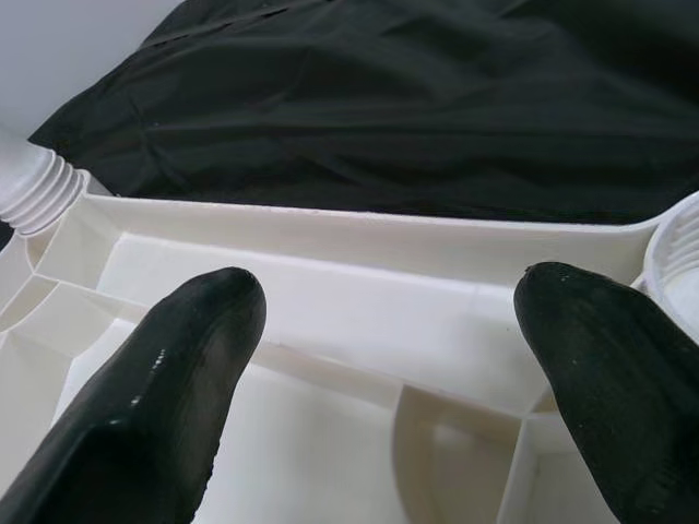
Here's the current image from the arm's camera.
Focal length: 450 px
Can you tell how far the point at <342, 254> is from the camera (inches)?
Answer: Roughly 8 inches.
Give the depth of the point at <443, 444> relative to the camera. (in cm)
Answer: Roughly 14 centimetres.
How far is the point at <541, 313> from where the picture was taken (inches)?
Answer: Roughly 4 inches.
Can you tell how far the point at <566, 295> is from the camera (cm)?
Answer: Roughly 8 centimetres.
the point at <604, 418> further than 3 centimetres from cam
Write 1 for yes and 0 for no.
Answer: 1
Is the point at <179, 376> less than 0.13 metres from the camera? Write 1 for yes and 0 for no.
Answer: 1
